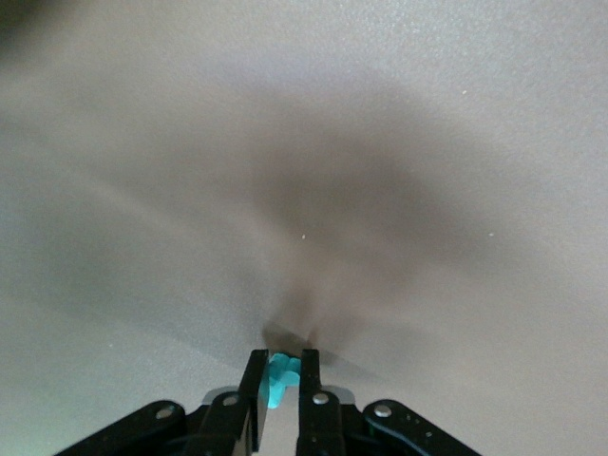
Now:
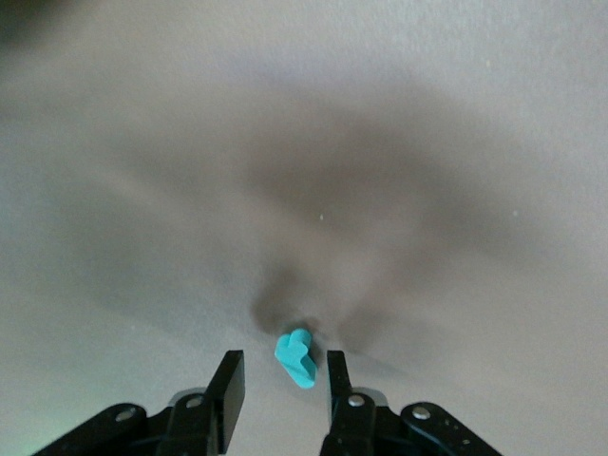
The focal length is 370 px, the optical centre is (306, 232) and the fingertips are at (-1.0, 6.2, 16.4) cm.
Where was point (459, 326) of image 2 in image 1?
[438, 335]
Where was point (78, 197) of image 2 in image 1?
[75, 205]
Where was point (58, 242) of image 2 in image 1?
[54, 250]
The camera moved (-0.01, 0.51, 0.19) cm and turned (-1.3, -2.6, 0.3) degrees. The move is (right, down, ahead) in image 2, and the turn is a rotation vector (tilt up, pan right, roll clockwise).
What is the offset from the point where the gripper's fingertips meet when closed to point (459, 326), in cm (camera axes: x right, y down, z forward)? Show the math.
In image 1: (438, 335)
Lens distortion: small
Without the rotation = (438, 335) rotated by (1.3, 2.6, -0.3) degrees = (457, 327)
Parallax in x = 457 - 459 = -2 px, too small to triangulate
Estimated depth ≈ 14.5 cm
Right of the camera = (x - centre x) * depth / focal length = (459 - 306) * 14.5 / 370 = 6.0 cm
Down from the camera = (y - centre y) * depth / focal length = (326 - 232) * 14.5 / 370 = 3.7 cm
From the fingertips = (right, down, depth) - fingertips = (6.0, 3.7, 14.5) - (-1.0, 6.2, 16.4) = (7.0, -2.5, -1.9) cm
Between the fingers? no
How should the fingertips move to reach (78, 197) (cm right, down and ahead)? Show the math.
In image 1: (75, 205)
Lens distortion: too large to triangulate
Estimated depth ≈ 14.6 cm
Right of the camera = (x - centre x) * depth / focal length = (78 - 306) * 14.6 / 370 = -9.0 cm
Down from the camera = (y - centre y) * depth / focal length = (197 - 232) * 14.6 / 370 = -1.4 cm
From the fingertips = (right, down, depth) - fingertips = (-9.0, -1.4, 14.6) - (-1.0, 6.2, 16.4) = (-8.0, -7.6, -1.8) cm
Between the fingers? no
